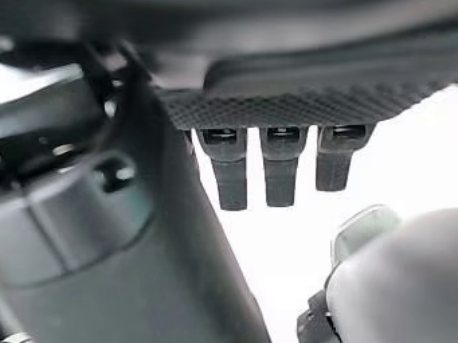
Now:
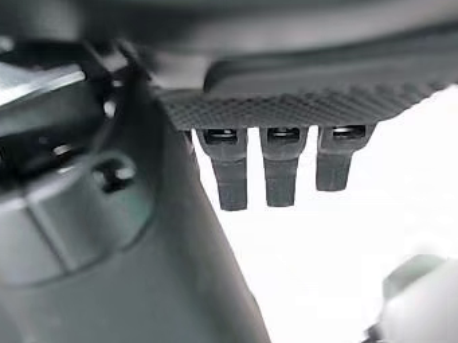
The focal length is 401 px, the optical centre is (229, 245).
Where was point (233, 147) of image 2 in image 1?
on the gripper
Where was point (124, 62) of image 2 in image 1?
on the gripper
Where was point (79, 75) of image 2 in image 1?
moved
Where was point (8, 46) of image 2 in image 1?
on the gripper
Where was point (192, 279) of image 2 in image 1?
on the gripper
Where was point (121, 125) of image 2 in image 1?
on the gripper
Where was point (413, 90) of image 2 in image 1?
on the gripper
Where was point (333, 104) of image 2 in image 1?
on the gripper
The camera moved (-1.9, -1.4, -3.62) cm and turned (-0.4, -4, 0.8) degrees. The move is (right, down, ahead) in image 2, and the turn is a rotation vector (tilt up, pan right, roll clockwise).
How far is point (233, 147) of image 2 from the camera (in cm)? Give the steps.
Same point in image 1: it moves with the camera, so can't triangulate
Depth by eye ~ 12.5 cm
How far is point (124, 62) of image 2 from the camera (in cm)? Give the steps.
Same point in image 1: it moves with the camera, so can't triangulate
Depth by eye ~ 5.3 cm
